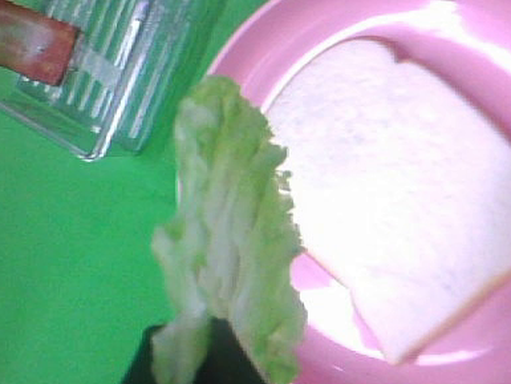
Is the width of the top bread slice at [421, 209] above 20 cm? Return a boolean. false
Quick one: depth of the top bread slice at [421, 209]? about 11.7 in
